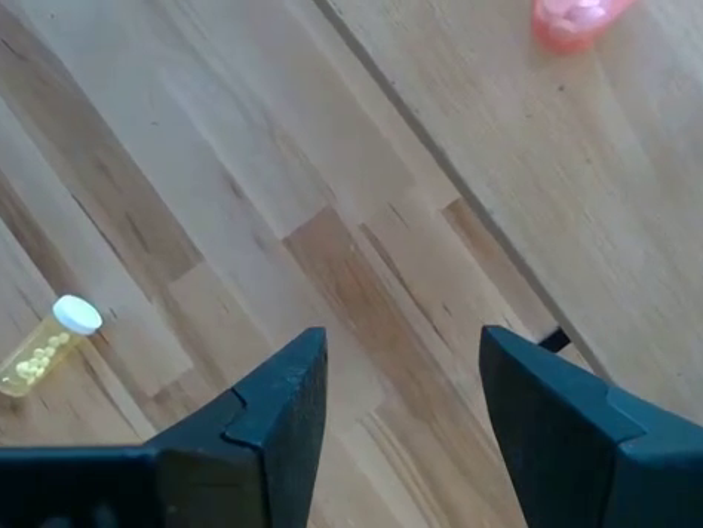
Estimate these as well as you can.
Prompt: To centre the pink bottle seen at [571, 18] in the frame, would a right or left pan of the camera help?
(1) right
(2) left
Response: 1

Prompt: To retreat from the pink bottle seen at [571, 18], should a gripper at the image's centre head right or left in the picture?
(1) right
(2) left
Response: 2

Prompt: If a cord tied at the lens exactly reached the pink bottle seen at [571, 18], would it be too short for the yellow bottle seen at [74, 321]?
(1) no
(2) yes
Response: 2

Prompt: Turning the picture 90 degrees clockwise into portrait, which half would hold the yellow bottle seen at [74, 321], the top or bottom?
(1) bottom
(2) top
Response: 2

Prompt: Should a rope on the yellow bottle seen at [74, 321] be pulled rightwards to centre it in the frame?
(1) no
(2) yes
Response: 2

